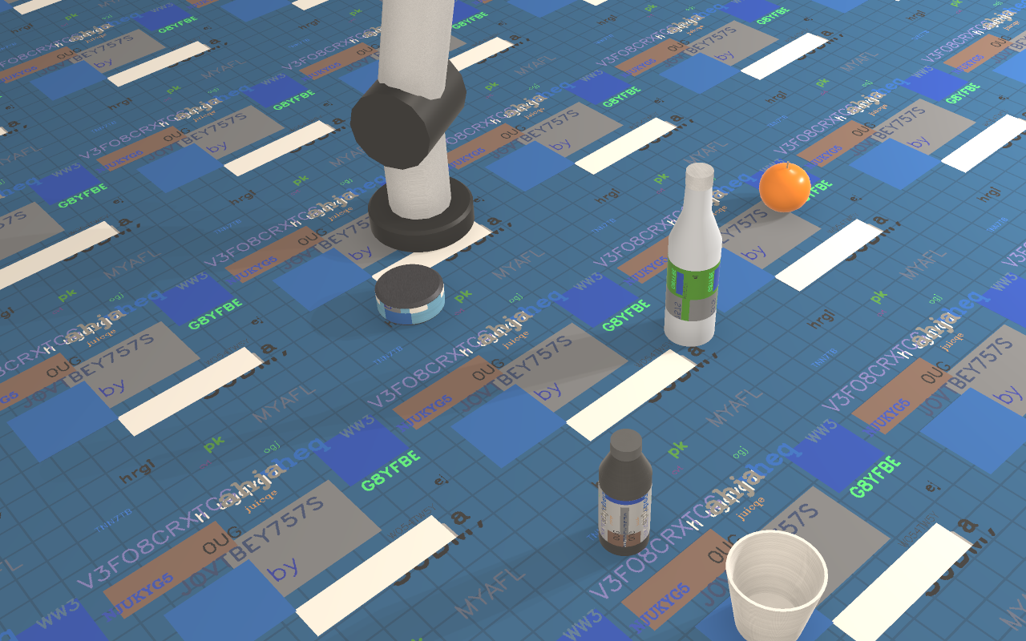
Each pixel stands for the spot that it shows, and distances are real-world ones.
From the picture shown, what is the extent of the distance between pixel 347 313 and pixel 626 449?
511 mm

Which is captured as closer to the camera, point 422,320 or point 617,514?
point 617,514

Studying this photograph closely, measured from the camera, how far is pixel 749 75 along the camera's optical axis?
1.897 meters

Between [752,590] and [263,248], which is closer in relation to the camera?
[752,590]

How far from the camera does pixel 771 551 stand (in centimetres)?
113.5

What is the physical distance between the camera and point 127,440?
1360 millimetres

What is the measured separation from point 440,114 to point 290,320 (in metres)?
0.315

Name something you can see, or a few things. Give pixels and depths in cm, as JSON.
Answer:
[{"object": "cup", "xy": [774, 584], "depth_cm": 115.5}]

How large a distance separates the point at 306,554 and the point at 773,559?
1.520 feet

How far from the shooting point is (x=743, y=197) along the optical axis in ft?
5.428

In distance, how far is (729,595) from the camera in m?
1.167

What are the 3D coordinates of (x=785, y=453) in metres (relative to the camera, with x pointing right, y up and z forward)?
(0.294, -0.143, 1.301)

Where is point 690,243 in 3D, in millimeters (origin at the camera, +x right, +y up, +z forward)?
(197, 85, 1340)

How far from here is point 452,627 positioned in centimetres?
115.3

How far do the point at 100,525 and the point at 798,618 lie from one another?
2.348 ft

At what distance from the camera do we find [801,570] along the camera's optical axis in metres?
1.127

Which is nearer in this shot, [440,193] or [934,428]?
[934,428]

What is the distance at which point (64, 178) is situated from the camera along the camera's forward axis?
1.766 m
